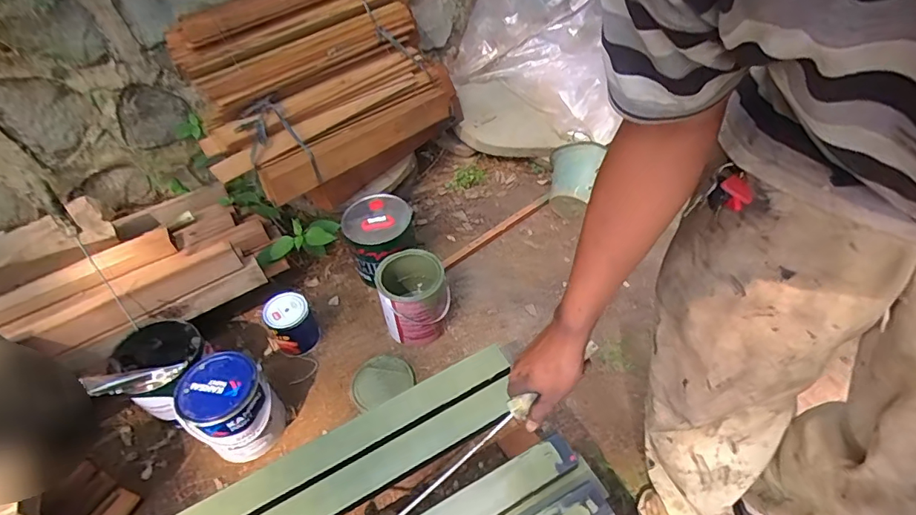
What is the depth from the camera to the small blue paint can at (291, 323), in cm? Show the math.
Opposite edges: (275, 295), (306, 353)
Actual size across the view ≈ 16.8 cm
Apparent size = sqrt((306 - 275)^2 + (353 - 295)^2) = 66 px
Focal length ≈ 490 px
Depth = focal length * actual size / apparent size = 490 * 16.8 / 66 = 124.7 cm
